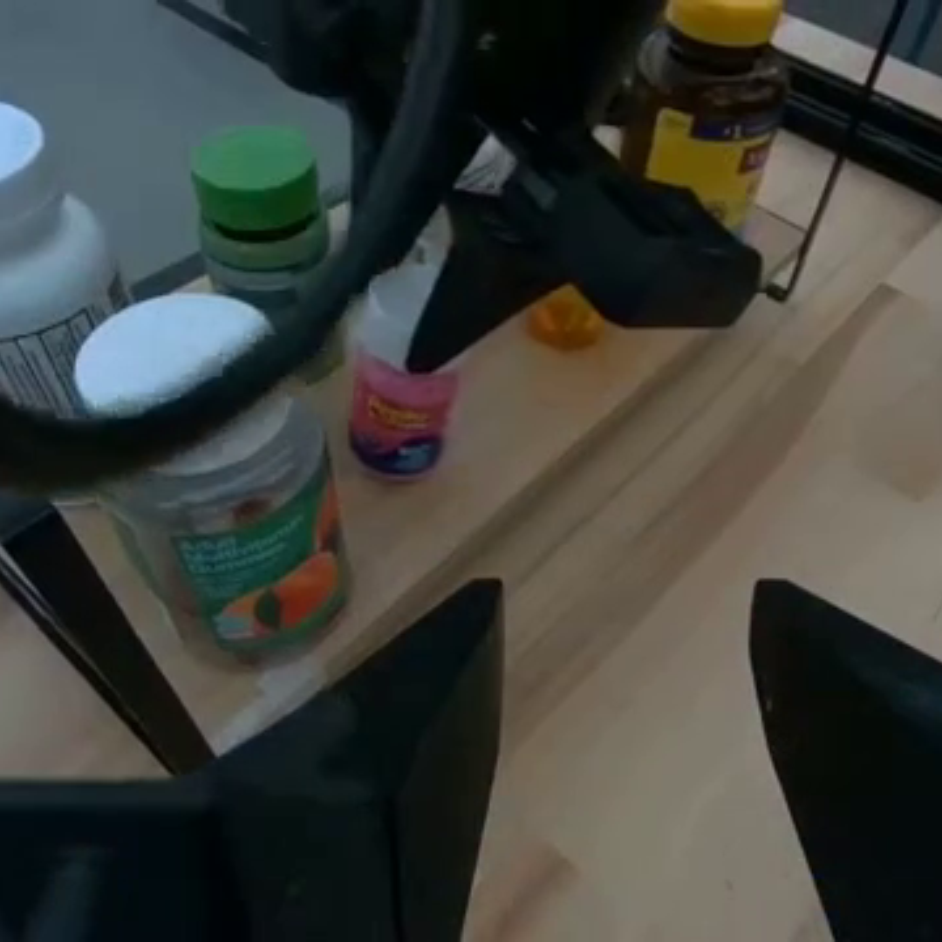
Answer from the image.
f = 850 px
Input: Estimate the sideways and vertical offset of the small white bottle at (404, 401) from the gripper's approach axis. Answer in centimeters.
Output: 6.7 cm to the left, 2.2 cm down
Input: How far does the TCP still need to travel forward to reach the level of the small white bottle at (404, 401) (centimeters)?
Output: about 19.7 cm
